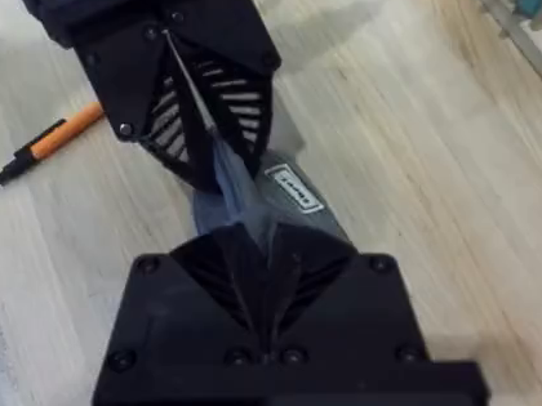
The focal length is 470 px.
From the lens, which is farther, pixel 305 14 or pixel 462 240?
pixel 305 14

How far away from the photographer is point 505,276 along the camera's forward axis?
296 millimetres

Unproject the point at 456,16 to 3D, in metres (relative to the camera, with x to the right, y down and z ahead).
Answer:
(0.135, -0.137, 0.345)

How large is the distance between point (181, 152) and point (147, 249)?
9.9 centimetres

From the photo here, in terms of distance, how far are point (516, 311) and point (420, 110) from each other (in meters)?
0.14

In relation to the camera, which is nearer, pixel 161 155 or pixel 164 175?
pixel 161 155

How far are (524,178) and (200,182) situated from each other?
0.21 meters

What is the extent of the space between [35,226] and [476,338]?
0.30 metres

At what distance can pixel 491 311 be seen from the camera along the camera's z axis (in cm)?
29.1

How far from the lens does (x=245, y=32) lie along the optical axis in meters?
0.22

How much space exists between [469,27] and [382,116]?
0.312 feet

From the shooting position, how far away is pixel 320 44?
346mm

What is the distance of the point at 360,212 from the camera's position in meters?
0.31

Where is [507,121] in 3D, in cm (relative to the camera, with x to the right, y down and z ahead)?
(16.0, -5.5, 32.2)

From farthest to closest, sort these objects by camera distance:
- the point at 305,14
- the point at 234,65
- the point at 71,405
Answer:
the point at 305,14 → the point at 71,405 → the point at 234,65

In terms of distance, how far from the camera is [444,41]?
340 millimetres

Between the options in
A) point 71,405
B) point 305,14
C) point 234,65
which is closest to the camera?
point 234,65

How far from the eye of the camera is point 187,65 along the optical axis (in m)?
0.22

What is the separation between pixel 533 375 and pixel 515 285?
0.05 meters

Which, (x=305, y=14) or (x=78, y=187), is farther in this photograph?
(x=305, y=14)

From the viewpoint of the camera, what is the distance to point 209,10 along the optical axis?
0.21 m

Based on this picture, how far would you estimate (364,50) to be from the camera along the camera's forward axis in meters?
0.34

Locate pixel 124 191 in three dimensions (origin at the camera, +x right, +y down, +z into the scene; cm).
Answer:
(-10.2, -0.8, 32.6)
